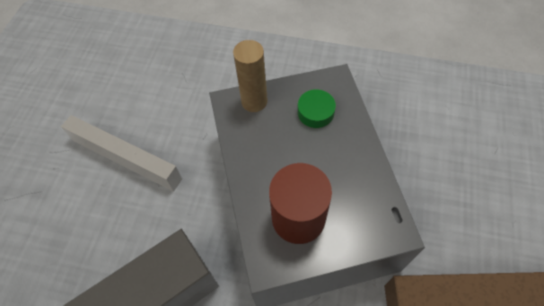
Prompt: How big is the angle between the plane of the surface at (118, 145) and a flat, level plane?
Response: Around 0 degrees.

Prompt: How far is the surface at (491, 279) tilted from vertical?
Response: Around 90 degrees.

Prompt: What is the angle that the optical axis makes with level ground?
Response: Around 62 degrees.

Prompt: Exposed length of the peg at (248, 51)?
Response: Around 0.05 metres.

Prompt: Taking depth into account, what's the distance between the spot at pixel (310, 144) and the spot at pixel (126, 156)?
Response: Around 0.13 metres.

